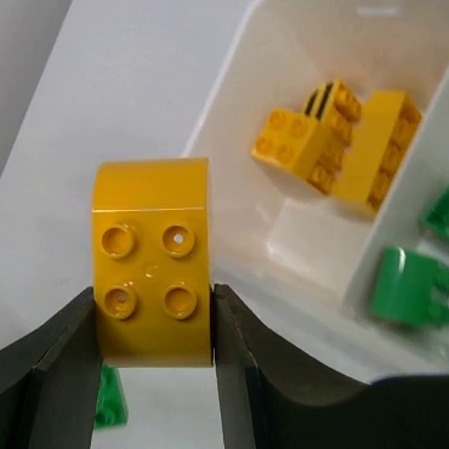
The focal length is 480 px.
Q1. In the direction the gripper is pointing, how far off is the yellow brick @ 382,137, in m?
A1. 0.116 metres

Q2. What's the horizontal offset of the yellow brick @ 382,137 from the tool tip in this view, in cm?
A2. right: 11.3 centimetres

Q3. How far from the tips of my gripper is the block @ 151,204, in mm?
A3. 35 millimetres

